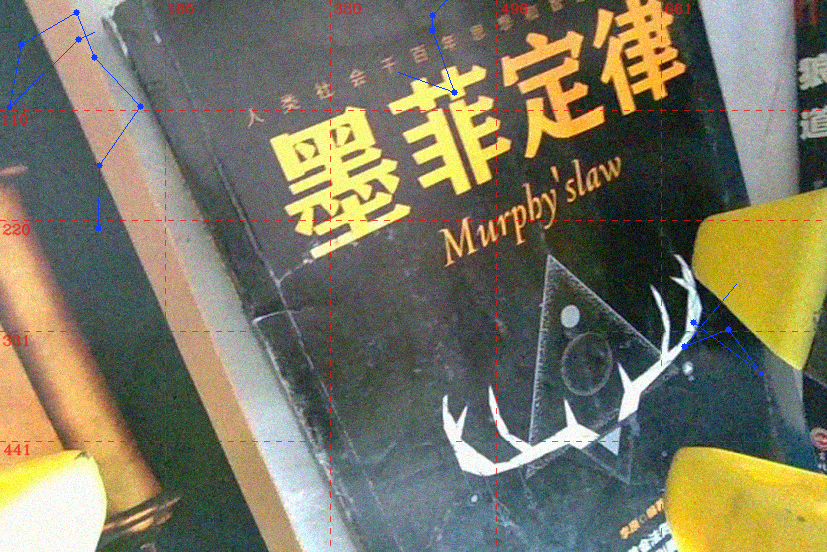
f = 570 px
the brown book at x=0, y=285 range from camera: 0.096 m
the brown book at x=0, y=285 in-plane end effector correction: Left 0.066 m, then up 0.028 m
